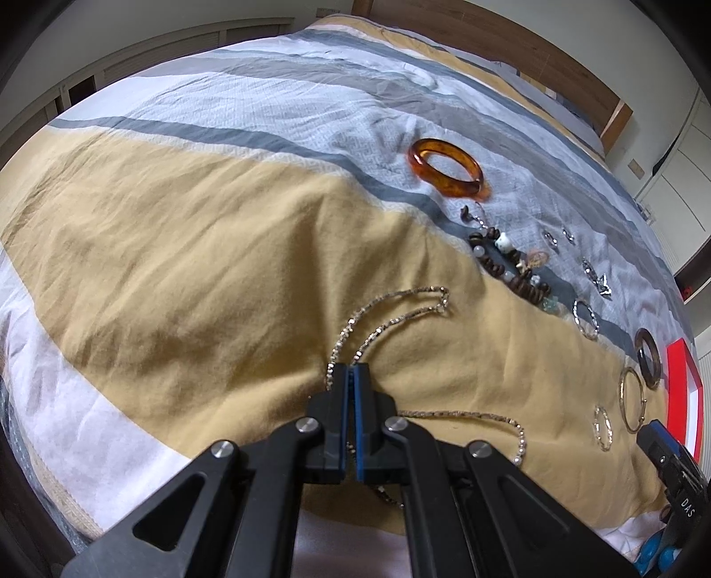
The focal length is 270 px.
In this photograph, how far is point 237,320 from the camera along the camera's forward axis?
106 millimetres

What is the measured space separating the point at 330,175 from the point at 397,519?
0.588 ft

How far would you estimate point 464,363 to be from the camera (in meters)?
0.122

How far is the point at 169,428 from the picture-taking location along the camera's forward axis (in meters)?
0.081

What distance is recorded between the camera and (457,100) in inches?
15.79

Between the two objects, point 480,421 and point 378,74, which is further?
point 378,74

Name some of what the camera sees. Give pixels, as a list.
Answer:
- silver chain necklace [467,414]

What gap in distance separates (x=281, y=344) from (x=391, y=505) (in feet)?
0.261

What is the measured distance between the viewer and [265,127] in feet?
0.614

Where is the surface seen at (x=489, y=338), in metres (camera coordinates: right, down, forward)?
(0.075, 0.021, 0.135)

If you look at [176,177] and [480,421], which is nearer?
[480,421]

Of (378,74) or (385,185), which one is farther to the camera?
(378,74)

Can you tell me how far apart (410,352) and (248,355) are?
2.75 inches

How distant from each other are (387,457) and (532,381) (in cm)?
10.5

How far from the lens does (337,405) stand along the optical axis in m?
0.088

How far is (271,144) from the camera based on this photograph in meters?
0.172

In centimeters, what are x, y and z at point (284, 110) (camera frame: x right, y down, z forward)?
(-6.6, -18.2, 21.3)

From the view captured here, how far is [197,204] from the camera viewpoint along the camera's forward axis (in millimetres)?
136
